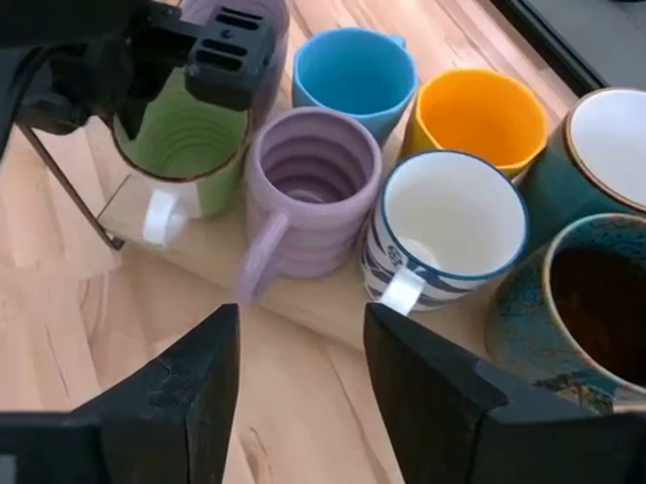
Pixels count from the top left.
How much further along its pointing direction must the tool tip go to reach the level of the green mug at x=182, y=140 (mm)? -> 229 millimetres ahead.
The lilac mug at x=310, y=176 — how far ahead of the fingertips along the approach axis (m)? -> Estimated 0.216 metres.
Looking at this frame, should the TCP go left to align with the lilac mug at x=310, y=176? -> No
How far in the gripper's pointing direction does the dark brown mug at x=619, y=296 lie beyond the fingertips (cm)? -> About 14.0 centimetres.
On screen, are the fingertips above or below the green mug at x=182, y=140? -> In the image, the fingertips are below the green mug at x=182, y=140.
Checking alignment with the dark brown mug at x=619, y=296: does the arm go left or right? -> Right, I think.
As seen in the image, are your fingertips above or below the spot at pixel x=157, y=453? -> In the image, the fingertips are above the spot at pixel x=157, y=453.
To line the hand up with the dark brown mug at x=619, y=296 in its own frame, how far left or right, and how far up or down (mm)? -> It's 204 millimetres to the right and 66 millimetres down in the gripper's frame.
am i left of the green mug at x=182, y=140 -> No
